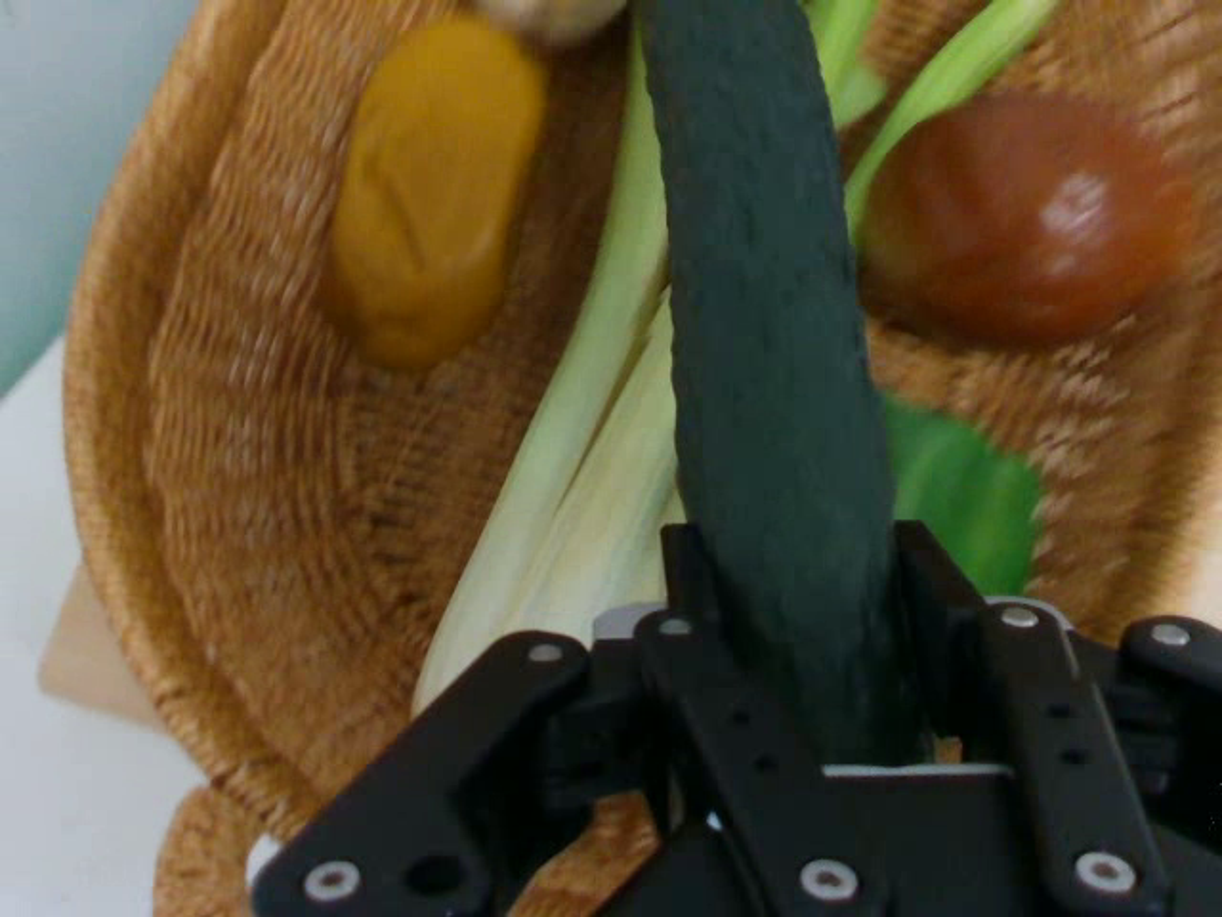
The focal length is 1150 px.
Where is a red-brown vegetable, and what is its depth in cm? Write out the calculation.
Location: (1032, 218)
Edge pixels: (1027, 94), (1027, 346)
Size in pixels = 346 - 94 = 252 px
True size ≈ 6.4 cm
Depth = focal length * true size / size in pixels = 1150 * 6.4 / 252 = 29.2 cm
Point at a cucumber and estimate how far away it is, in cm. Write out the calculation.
Location: (766, 384)
Edge pixels: (677, 391), (867, 369)
Size in pixels = sqrt((867 - 677)^2 + (391 - 369)^2) = 191 px
True size ≈ 3.0 cm
Depth = focal length * true size / size in pixels = 1150 * 3.0 / 191 = 18.1 cm
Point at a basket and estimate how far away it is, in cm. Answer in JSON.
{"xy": [247, 497], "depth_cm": 31.7}
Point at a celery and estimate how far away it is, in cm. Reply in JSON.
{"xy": [573, 476], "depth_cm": 29.8}
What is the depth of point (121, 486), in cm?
28.0
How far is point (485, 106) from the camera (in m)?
0.30
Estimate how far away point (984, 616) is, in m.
0.14
